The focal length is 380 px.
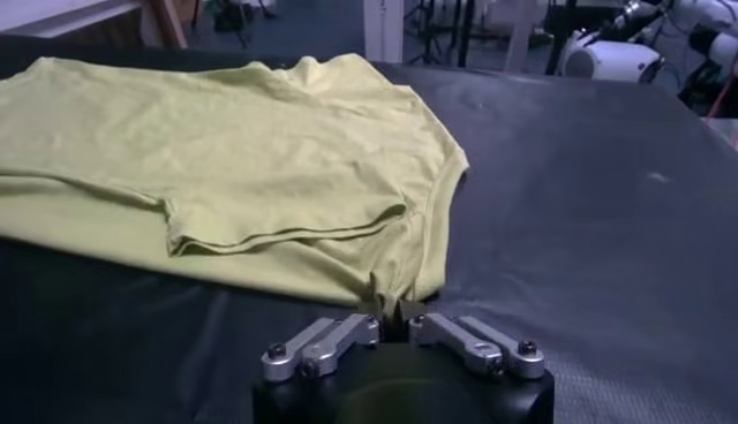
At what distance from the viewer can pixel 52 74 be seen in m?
0.523

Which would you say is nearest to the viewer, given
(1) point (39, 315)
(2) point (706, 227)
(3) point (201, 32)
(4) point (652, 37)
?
(1) point (39, 315)

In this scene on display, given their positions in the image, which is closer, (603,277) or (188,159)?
(603,277)

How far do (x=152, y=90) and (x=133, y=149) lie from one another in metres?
0.148

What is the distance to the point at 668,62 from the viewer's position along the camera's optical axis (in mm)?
2566

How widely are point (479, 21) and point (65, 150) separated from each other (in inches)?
140.54

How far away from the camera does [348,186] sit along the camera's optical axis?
1.058ft

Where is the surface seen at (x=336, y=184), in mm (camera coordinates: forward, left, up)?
(323, 29, 28)

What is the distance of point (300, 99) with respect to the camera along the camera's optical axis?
1.485 feet

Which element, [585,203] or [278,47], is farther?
[278,47]

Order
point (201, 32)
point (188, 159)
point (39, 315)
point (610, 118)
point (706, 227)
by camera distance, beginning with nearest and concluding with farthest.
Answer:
1. point (39, 315)
2. point (706, 227)
3. point (188, 159)
4. point (610, 118)
5. point (201, 32)

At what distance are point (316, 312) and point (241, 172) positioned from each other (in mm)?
164

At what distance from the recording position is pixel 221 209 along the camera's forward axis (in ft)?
0.994

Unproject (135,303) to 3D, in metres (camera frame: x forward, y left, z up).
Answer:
(0.241, 0.150, -0.055)

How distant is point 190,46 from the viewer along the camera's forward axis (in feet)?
9.969

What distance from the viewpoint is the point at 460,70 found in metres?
0.528

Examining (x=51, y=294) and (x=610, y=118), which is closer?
(x=51, y=294)

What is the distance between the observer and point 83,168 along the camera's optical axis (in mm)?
352

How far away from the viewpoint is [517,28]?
1.277m

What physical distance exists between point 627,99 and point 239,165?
0.465m

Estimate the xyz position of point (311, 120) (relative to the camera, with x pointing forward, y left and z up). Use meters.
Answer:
(0.420, 0.065, 0.108)

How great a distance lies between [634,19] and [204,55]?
1.927 m

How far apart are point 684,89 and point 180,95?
2.049 metres
